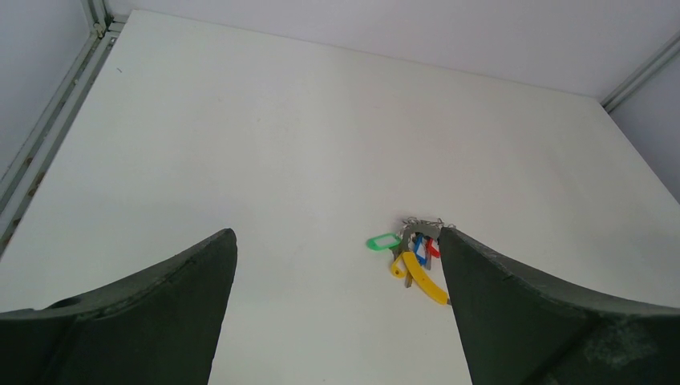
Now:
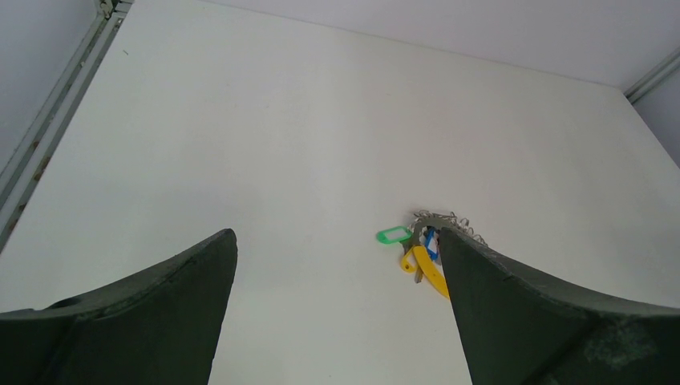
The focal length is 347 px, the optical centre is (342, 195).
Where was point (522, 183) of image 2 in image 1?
[506, 189]
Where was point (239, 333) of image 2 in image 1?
[233, 341]
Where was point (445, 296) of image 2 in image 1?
[436, 299]
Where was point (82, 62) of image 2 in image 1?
[75, 80]
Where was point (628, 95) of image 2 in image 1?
[604, 104]
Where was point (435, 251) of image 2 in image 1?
[423, 256]
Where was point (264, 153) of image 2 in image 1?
[255, 165]
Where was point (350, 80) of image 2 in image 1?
[338, 94]
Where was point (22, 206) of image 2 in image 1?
[17, 221]
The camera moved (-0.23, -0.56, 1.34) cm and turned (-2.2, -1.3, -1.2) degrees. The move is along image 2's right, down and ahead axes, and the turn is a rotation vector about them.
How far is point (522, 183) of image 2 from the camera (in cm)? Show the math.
Same point in image 1: (506, 189)
Lens distortion: small
Without the rotation = (506, 189) rotated by (2.2, 1.3, 1.2) degrees = (516, 179)
Shift in x = 516 - 522 = -6 px, too small to triangulate
Estimated depth: about 57.5 cm
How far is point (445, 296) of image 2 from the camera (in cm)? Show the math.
Same point in image 1: (436, 299)
Lens distortion: small
Without the rotation = (436, 299) rotated by (2.2, 1.3, 1.2) degrees = (441, 287)
Shift in y = 287 - 296 = -9 px, too small to triangulate
Estimated depth: about 42.4 cm
